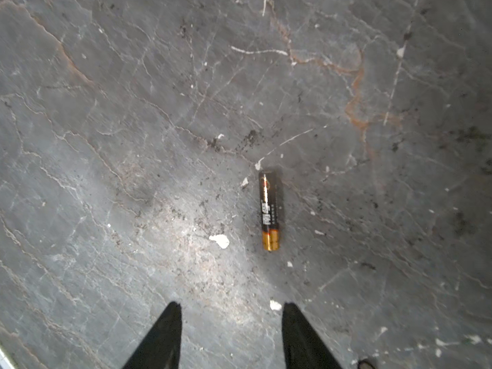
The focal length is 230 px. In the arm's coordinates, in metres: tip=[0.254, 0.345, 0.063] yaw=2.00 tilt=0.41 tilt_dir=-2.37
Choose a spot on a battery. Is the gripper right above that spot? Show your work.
Battery: pixel (270, 210)
Spot straight below the gripper: (242, 260)
Offset right in the picture: about 0.017 m
Offset up in the picture: about 0.033 m
Picture right, in the arm's axes = (cos(yaw), sin(yaw)) = (cos(2.00), sin(2.00)) = (-0.416, 0.909)
Picture up, in the arm's axes = (-sin(yaw), cos(yaw)) = (-0.909, -0.416)
Move = offset right * picture right + offset up * picture up = 0.017 * (-0.416, 0.909) + 0.033 * (-0.909, -0.416) = (-0.037, 0.002) m
Target = tip + move = (0.254, 0.345) + (-0.037, 0.002) = (0.217, 0.347) m
Distance to move = sqrt((-0.037)^2 + 0.002^2) = 0.037 m
Lined up (within 0.02 m)? 0.037 >= 0.02, so no
